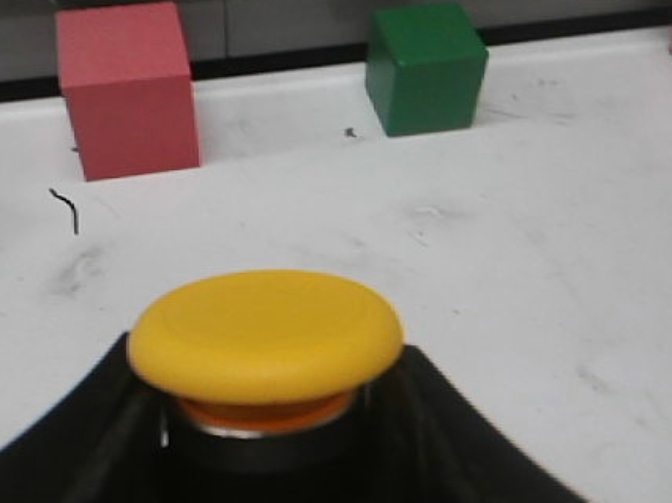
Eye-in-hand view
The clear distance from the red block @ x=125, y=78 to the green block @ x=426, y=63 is 9.7 cm.
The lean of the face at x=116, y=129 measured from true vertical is 0°.
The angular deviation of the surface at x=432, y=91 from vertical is 0°.
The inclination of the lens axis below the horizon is 50°.
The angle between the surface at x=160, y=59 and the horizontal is 2°.
